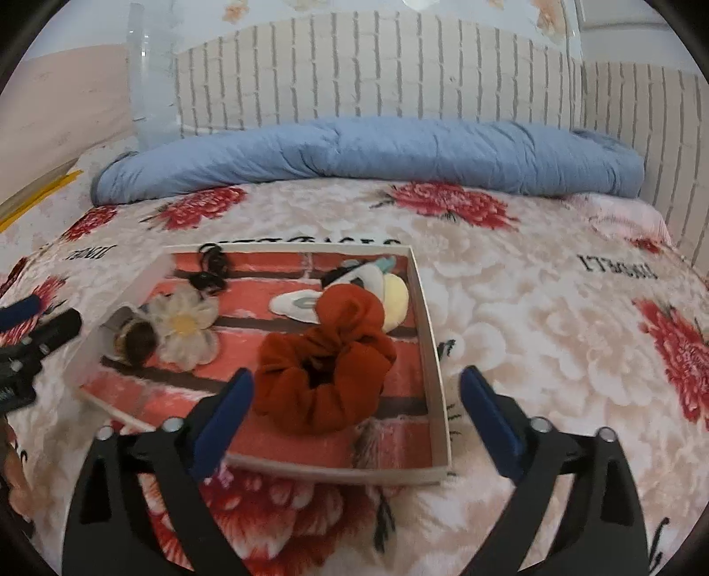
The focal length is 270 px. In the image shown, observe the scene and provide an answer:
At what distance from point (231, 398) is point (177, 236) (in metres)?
0.47

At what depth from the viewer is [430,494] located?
0.13m

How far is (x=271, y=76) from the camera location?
31.66 inches

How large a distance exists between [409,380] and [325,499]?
4.28 inches

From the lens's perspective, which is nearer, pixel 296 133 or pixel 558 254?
pixel 558 254

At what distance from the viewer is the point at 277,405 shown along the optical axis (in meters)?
0.14

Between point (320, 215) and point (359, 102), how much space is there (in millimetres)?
734

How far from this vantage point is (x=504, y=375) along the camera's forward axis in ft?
0.64

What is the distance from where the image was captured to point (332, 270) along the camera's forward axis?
0.30 meters

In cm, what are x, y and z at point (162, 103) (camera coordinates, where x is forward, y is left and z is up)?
(81.1, 90.9, 88.2)

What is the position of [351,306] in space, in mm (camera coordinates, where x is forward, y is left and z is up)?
(164, 3, -10)

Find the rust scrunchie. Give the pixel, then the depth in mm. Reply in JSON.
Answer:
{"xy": [326, 359], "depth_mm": 167}

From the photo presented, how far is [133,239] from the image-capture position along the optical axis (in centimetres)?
43.5

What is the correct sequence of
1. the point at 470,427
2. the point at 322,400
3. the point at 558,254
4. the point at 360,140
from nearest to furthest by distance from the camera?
the point at 322,400, the point at 470,427, the point at 558,254, the point at 360,140

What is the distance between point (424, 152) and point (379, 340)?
586 mm

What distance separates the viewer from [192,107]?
0.86 metres

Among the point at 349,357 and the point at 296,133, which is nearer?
the point at 349,357

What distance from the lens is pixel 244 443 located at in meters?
0.15
